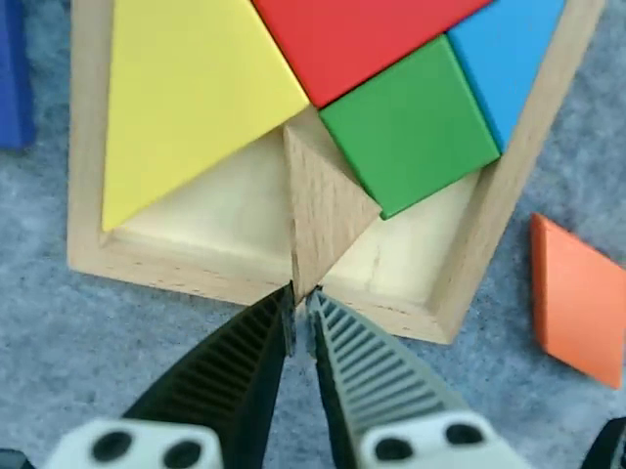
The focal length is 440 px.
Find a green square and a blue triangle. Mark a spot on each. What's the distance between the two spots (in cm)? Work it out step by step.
Green square: at (411, 126), depth: about 11.4 cm
Blue triangle: at (514, 49), depth: about 10.8 cm
Gap in the image plane: about 2.9 cm
Depth gap = 11.4 - 10.8 = 0.6 cm
Total distance = sqrt(gap in the image plane^2 + depth gap^2) = sqrt(2.9^2 + 0.6^2) = 3.0 cm
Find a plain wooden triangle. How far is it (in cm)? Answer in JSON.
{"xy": [327, 199], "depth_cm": 11.9}
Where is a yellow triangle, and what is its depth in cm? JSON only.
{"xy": [185, 89], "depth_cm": 11.0}
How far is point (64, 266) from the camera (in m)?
0.14
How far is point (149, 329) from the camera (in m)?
0.14
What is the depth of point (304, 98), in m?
0.11
